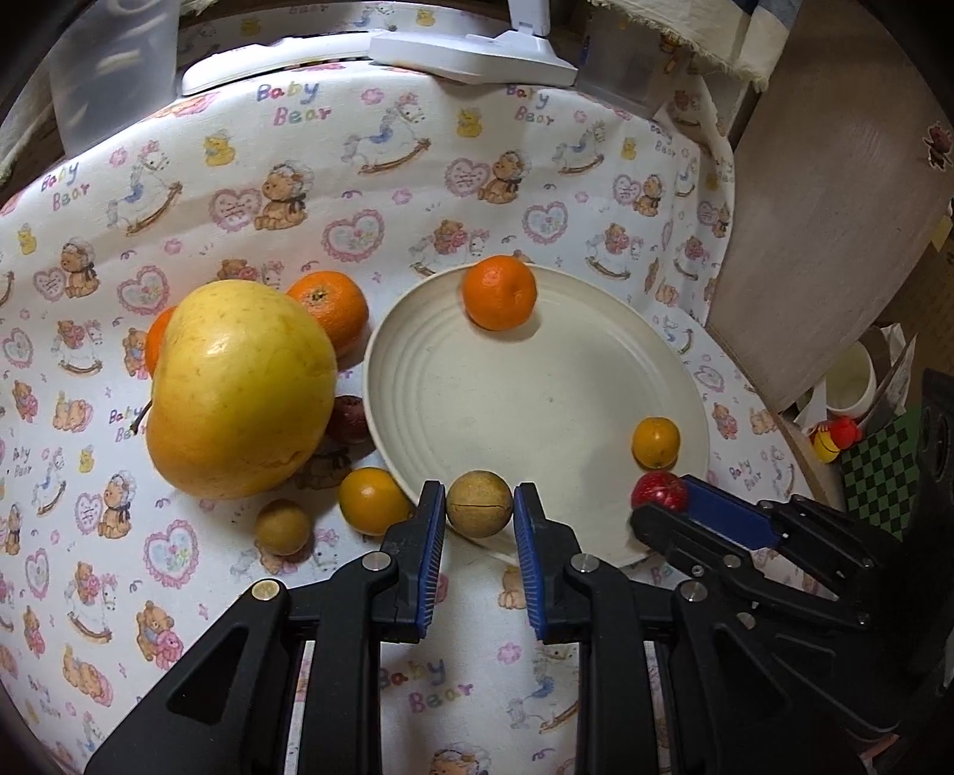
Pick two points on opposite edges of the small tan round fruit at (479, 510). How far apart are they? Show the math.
True size: about 2.4 cm
Edge pixels: (479, 470), (479, 539)
Size in pixels = 539 - 470 = 69 px
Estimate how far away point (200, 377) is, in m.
0.09
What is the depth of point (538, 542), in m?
0.09
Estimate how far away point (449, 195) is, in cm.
19.3
